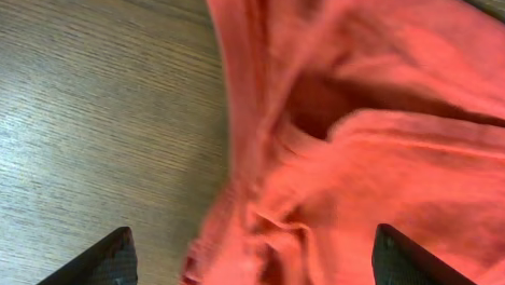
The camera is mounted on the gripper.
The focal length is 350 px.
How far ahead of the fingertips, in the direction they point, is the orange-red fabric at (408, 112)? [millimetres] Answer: 81 mm
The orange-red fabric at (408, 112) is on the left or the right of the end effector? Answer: right
